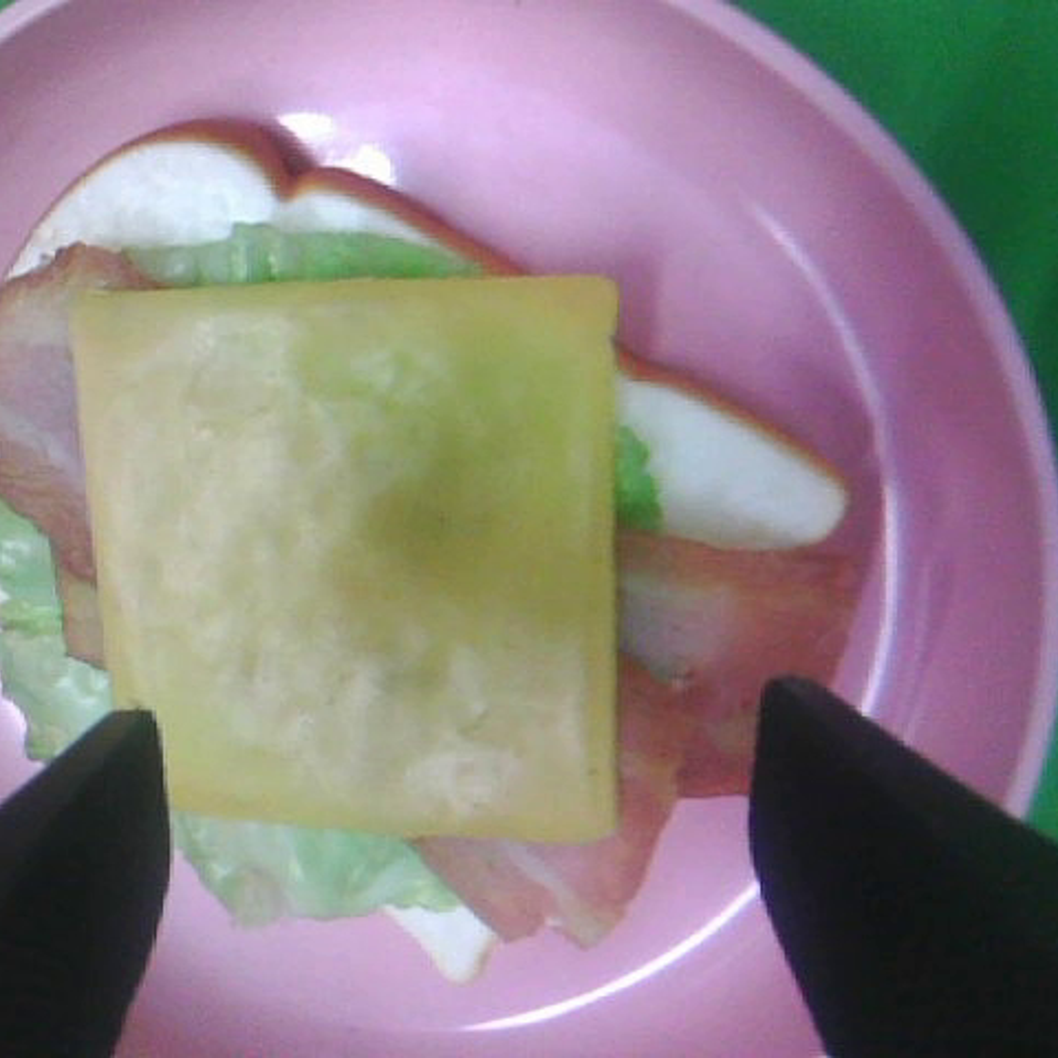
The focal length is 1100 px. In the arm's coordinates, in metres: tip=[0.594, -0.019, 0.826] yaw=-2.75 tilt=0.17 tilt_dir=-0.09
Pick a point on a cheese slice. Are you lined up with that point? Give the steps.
Cheese slice: at (353, 490)
Spot straight below the gripper: (481, 609)
Offset right in the image ≈ -0.020 m
Offset up in the image ≈ 0.017 m
Image right, in the arm's axes = (cos(yaw), sin(yaw)) = (cos(-2.75), sin(-2.75)) = (-0.924, -0.382)
Image up, in the arm's axes = (-sin(yaw), cos(yaw)) = (0.382, -0.924)
Move = offset right × image right + offset up × image up = -0.020 × (-0.924, -0.382) + 0.017 × (0.382, -0.924) = (0.025, -0.008) m
Goal = tip + move = (0.594, -0.019) + (0.025, -0.008) = (0.619, -0.027) m
Distance to move = √(0.025² + (-0.008)²) = 0.026 m
Lined up (within 0.02 m)? 0.026 ≥ 0.02, so no
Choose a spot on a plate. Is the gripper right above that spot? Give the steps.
Plate: at (651, 144)
Spot straight below the gripper: (481, 609)
Offset right in the image ≈ 0.022 m
Offset up in the image ≈ 0.067 m
Image right, in the arm's axes = (cos(yaw), sin(yaw)) = (cos(-2.75), sin(-2.75)) = (-0.924, -0.382)
Image up, in the arm's axes = (-sin(yaw), cos(yaw)) = (0.382, -0.924)
Move = offset right × image right + offset up × image up = 0.022 × (-0.924, -0.382) + 0.067 × (0.382, -0.924) = (0.005, -0.070) m
Goal = tip + move = (0.594, -0.019) + (0.005, -0.070) = (0.599, -0.089) m
Distance to move = √(0.005² + (-0.070)²) = 0.070 m
Lined up (within 0.02 m)? 0.070 ≥ 0.02, so no
